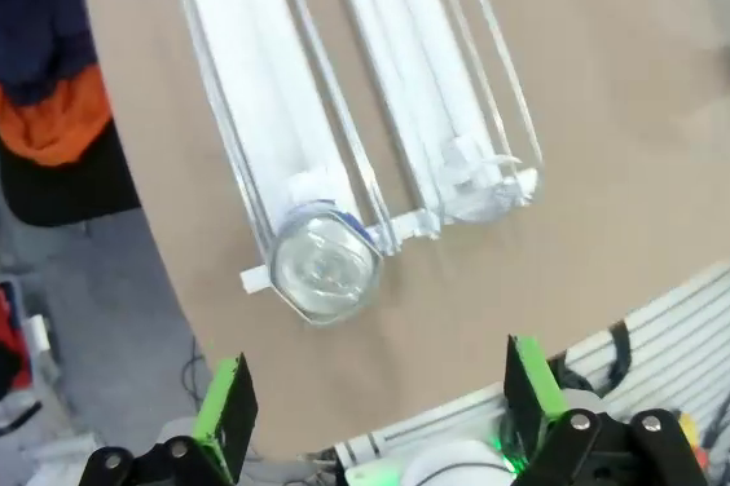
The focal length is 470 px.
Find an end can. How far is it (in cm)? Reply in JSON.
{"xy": [322, 272], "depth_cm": 21.4}
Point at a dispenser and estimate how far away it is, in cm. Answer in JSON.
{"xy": [256, 63], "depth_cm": 32.8}
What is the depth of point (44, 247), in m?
1.173
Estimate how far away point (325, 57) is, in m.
0.336
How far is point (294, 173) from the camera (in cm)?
33.9
